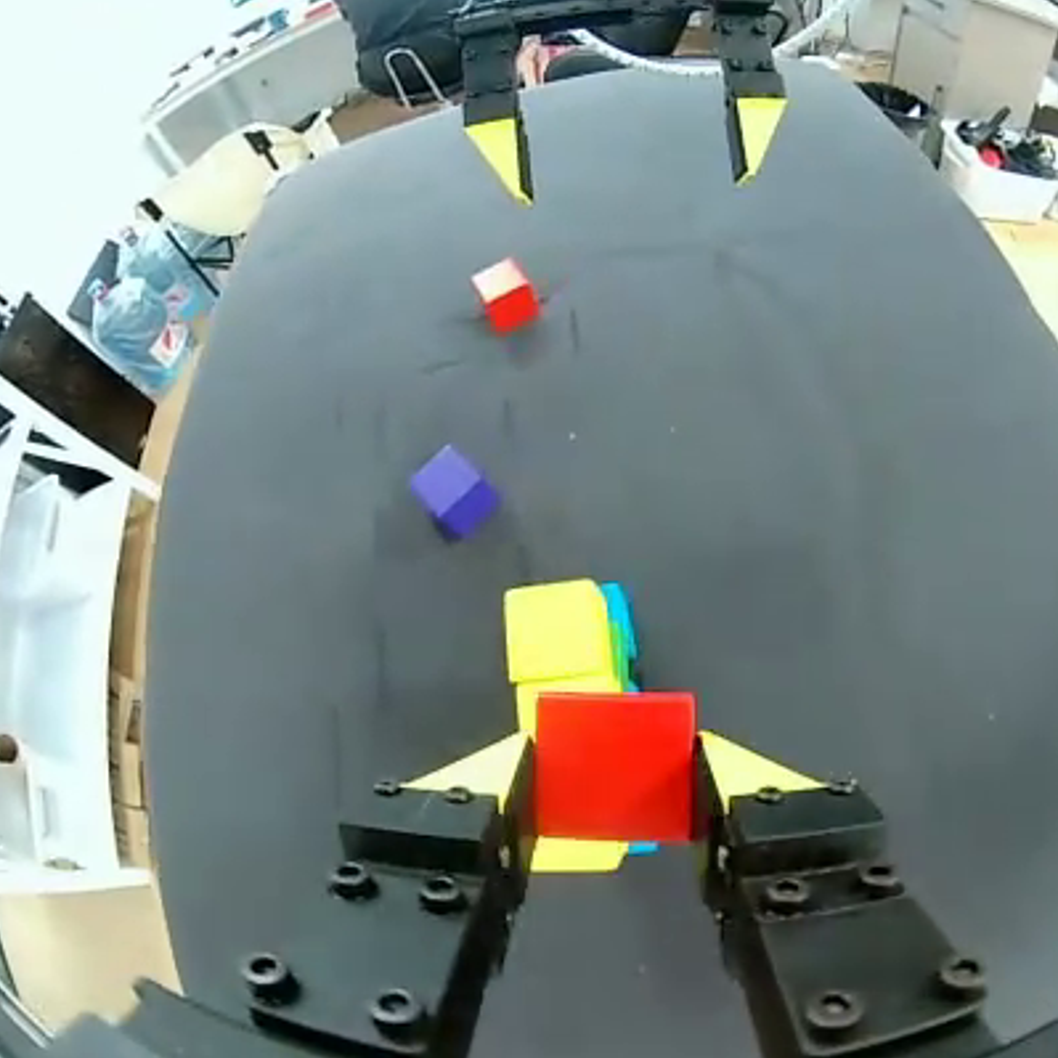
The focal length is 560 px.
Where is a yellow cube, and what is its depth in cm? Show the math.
Location: (552, 621)
Edge pixels: (507, 636), (607, 626)
Size in the image = √((607 − 507)² + (636 − 626)²) = 100 px
True size ≈ 3.3 cm
Distance = focal length × true size / size in the image = 560 × 3.3 / 100 = 18.5 cm
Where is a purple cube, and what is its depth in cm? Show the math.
Location: (446, 483)
Edge pixels: (425, 465), (481, 521)
Size in the image = √((481 − 425)² + (521 − 465)²) = 79 px
True size ≈ 4.1 cm
Distance = focal length × true size / size in the image = 560 × 4.1 / 79 = 29.1 cm
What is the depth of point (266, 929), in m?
0.22
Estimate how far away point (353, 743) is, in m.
0.26
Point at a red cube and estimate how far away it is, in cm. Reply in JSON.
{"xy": [613, 754], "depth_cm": 10.2}
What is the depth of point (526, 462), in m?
0.30
